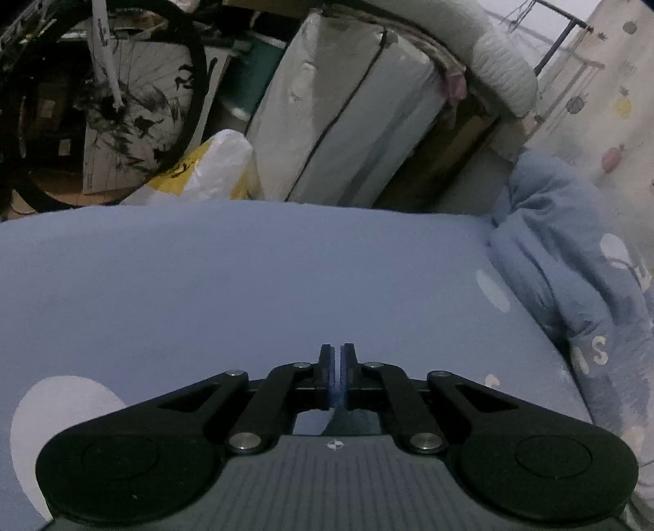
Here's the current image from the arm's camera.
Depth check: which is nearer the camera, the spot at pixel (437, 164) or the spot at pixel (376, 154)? the spot at pixel (376, 154)
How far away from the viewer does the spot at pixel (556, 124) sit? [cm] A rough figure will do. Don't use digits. eighty-three centimetres
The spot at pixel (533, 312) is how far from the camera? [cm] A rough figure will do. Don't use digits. fifty-four centimetres
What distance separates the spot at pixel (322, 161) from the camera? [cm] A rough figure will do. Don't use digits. seventy-three centimetres
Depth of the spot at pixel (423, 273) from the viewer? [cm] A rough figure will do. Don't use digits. thirty-nine centimetres
